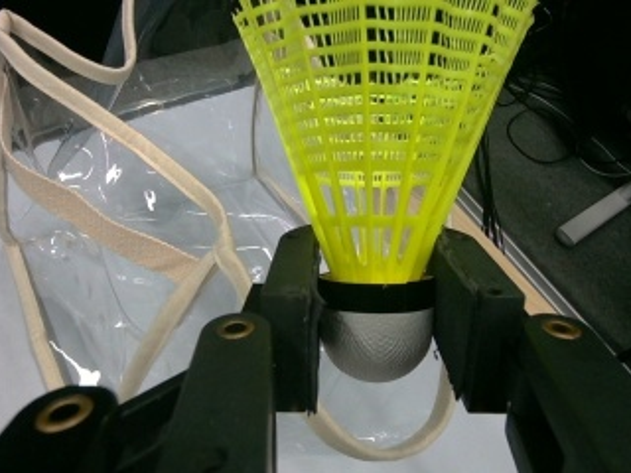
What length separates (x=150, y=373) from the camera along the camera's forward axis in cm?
32.9

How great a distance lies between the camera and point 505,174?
1.420 m

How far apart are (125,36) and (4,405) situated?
0.260m

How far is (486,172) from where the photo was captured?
54.88 inches

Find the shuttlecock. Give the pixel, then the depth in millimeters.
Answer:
(385, 148), 66 millimeters

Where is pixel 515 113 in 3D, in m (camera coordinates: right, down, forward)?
(0.770, -0.474, 1.601)

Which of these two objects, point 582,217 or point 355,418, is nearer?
point 355,418

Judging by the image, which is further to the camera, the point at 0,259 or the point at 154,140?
the point at 154,140

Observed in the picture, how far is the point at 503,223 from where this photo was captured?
130.6 centimetres

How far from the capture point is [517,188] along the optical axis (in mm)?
1392

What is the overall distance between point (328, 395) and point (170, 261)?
0.600 feet

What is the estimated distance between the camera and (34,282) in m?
0.350

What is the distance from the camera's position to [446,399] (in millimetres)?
158

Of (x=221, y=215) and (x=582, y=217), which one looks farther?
(x=582, y=217)

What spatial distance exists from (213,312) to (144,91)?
0.265 metres

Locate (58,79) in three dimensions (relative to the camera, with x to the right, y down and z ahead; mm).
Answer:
(-126, -77, 216)

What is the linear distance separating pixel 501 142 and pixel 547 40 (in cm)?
50.7

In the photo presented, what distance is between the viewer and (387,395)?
34.7 cm
